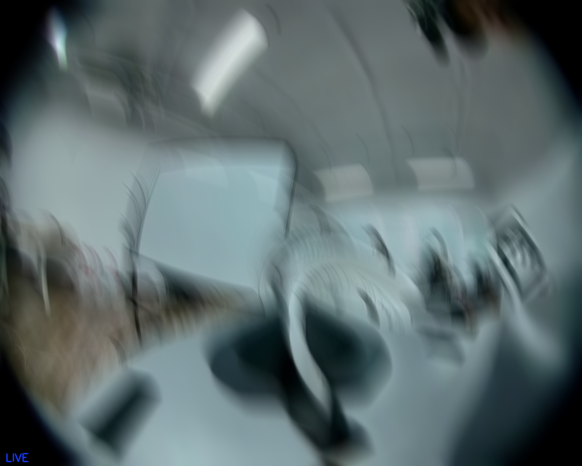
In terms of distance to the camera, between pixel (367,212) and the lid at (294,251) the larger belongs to pixel (367,212).
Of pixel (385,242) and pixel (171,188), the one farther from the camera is pixel (385,242).
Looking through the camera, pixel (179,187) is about 0.739m away.
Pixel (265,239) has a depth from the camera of 0.708m.
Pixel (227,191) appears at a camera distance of 0.731m.
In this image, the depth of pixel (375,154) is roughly 2.692m.
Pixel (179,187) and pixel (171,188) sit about 0.081m from each other.
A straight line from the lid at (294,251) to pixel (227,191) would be 0.635m long.
